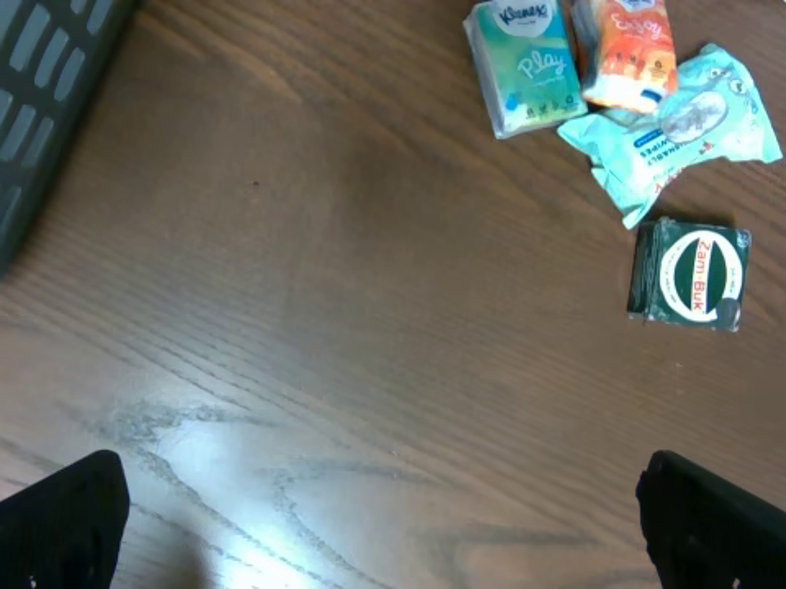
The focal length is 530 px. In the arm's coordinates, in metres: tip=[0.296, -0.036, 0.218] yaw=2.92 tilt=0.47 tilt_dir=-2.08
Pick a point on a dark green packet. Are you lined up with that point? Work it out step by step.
Dark green packet: pixel (690, 256)
Spot straight below the gripper: (322, 347)
Offset right in the image ~ 0.221 m
Offset up in the image ~ 0.058 m
Image right, in the arm's axes = (cos(yaw), sin(yaw)) = (cos(2.92), sin(2.92)) = (-0.976, 0.220)
Image up, in the arm's axes = (-sin(yaw), cos(yaw)) = (-0.220, -0.976)
Move = offset right * image right + offset up * image up = 0.221 * (-0.976, 0.220) + 0.058 * (-0.220, -0.976) = (-0.228, -0.008) m
Goal = tip + move = (0.296, -0.036) + (-0.228, -0.008) = (0.068, -0.044) m
Length of the move = sqrt((-0.228)**2 + (-0.008)**2) = 0.228 m
Lined up (within 0.02 m)? 0.228 >= 0.02, so no
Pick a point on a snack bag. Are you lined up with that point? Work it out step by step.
Snack bag: pixel (624, 33)
Spot straight below the gripper: (322, 347)
Offset right in the image ~ 0.160 m
Offset up in the image ~ 0.177 m
Image right, in the arm's axes = (cos(yaw), sin(yaw)) = (cos(2.92), sin(2.92)) = (-0.976, 0.220)
Image up, in the arm's axes = (-sin(yaw), cos(yaw)) = (-0.220, -0.976)
Move = offset right * image right + offset up * image up = 0.160 * (-0.976, 0.220) + 0.177 * (-0.220, -0.976) = (-0.195, -0.138) m
Goal = tip + move = (0.296, -0.036) + (-0.195, -0.138) = (0.101, -0.174) m
Length of the move = sqrt((-0.195)**2 + (-0.138)**2) = 0.239 m
Lined up (within 0.02 m)? 0.239 >= 0.02, so no
